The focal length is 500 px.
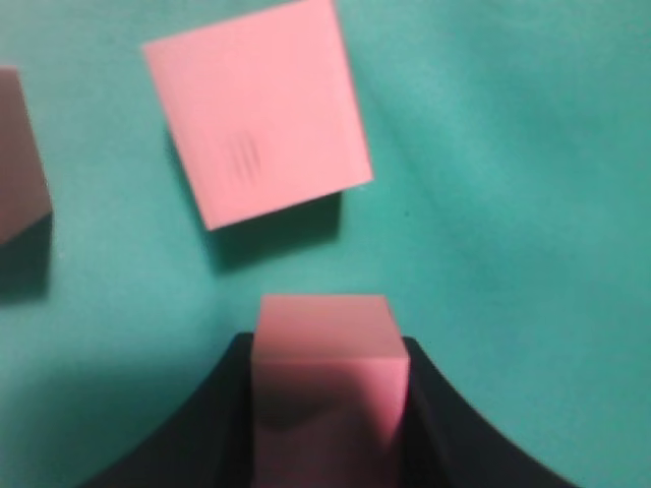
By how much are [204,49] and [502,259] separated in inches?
3.62

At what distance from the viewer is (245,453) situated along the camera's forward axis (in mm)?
103

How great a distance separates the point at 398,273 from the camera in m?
0.126

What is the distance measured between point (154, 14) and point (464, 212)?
0.272 feet

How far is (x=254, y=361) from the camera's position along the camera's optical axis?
0.091 m

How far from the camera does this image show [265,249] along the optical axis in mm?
118

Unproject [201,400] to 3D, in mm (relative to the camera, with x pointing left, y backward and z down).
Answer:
(22, -87, 30)

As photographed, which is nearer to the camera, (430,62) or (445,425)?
(445,425)

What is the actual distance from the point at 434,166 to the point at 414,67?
23 mm

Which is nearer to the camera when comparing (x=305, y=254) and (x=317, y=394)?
(x=317, y=394)

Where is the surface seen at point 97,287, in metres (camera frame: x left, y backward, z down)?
(0.052, -0.114, 0.014)

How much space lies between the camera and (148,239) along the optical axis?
0.369ft

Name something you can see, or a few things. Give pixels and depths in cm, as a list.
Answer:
- cubes (328, 351): 9.5 cm

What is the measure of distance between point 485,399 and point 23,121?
13.4cm

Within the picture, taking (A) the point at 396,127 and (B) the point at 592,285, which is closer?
(A) the point at 396,127

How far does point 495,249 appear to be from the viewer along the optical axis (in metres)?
0.130

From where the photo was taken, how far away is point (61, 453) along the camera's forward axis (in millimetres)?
125

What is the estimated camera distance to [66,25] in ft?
0.320
